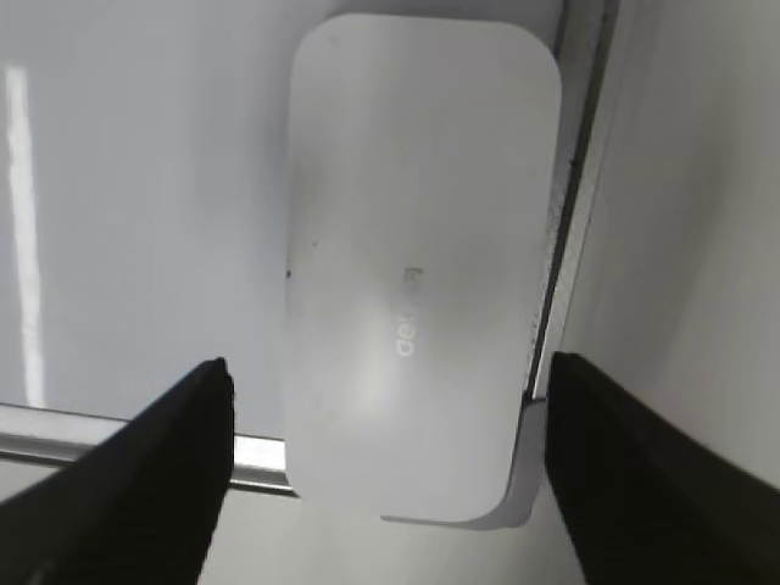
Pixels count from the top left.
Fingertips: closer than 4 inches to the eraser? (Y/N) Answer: Y.
